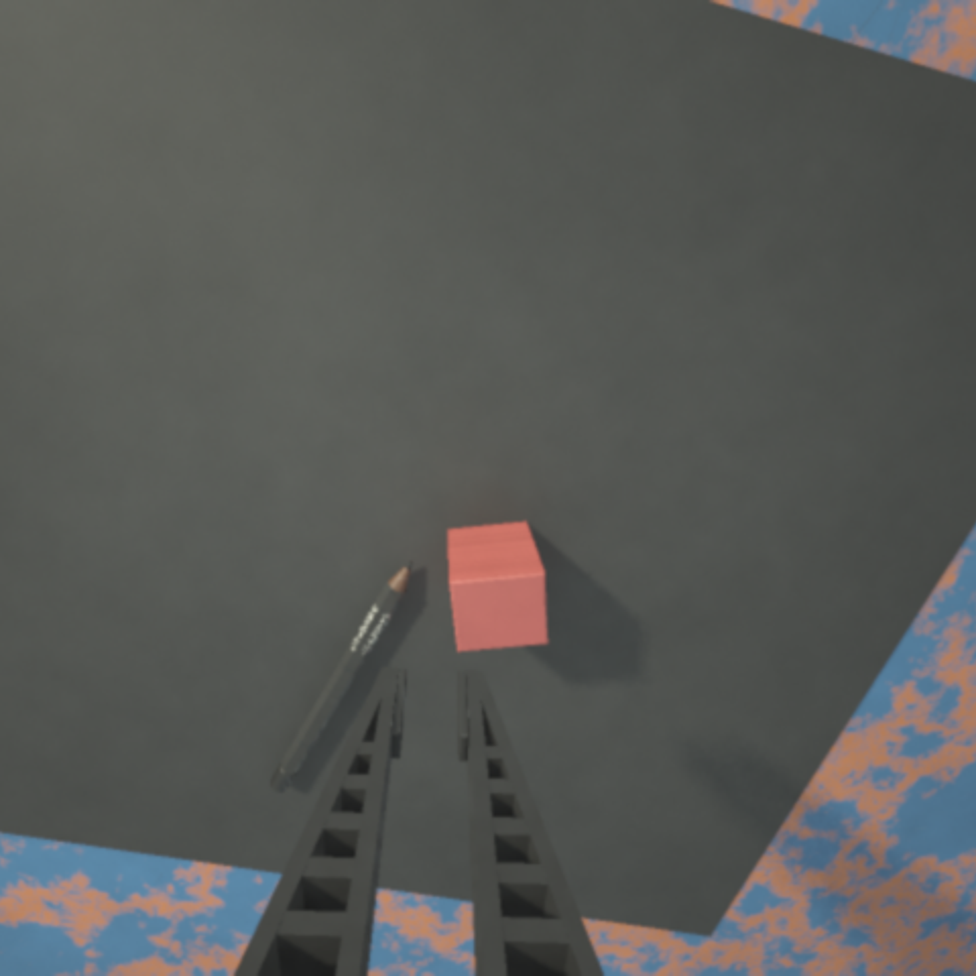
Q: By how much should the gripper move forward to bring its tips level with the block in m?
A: 0.06 metres.
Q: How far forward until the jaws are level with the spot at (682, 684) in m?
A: 0.10 metres.
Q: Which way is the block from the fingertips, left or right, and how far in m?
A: Right 0.02 metres.
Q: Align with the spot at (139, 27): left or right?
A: Left.
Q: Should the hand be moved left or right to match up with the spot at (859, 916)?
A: Right.
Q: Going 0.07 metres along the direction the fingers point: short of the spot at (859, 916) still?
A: Yes.
